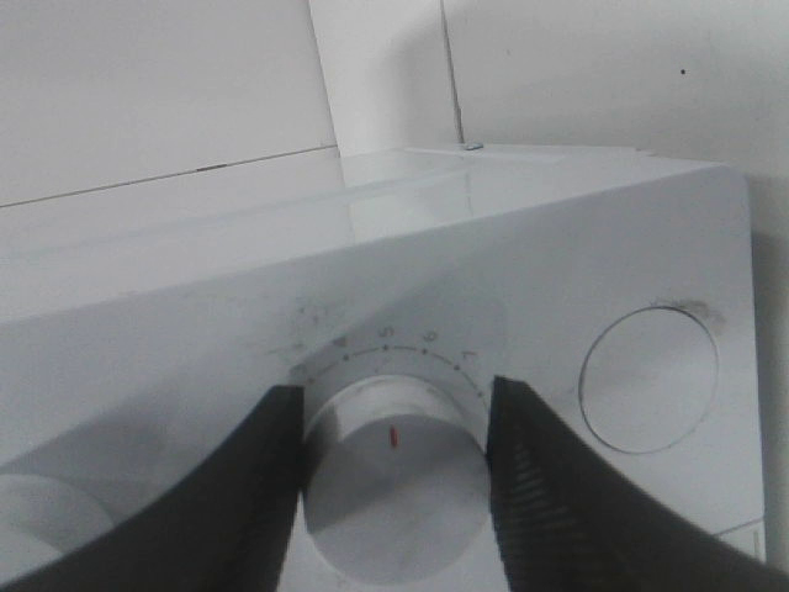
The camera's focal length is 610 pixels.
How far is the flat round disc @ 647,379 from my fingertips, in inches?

2.4 in.

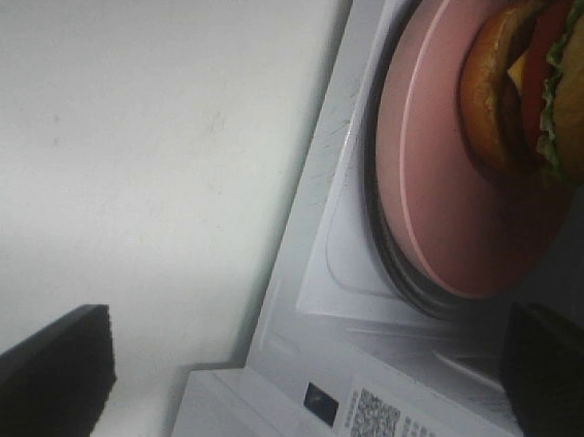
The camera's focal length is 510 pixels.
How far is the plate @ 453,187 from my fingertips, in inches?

9.2 in.

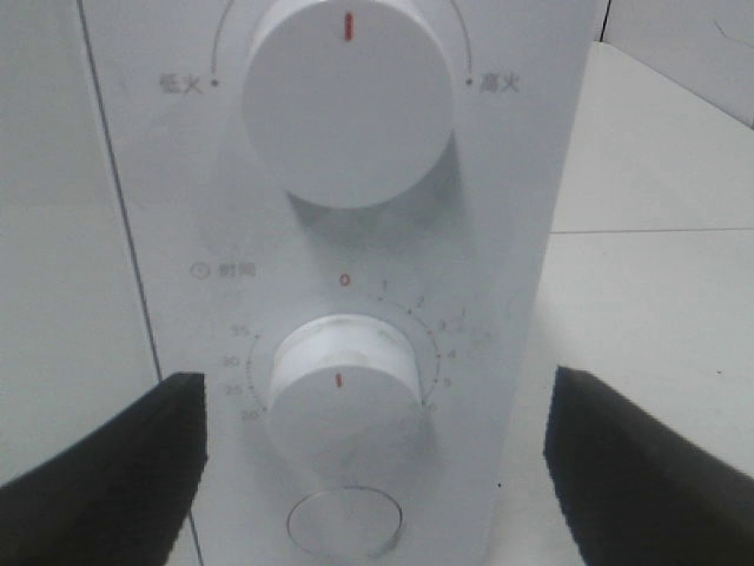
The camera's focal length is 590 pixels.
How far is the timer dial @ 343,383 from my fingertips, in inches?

0.5 in.

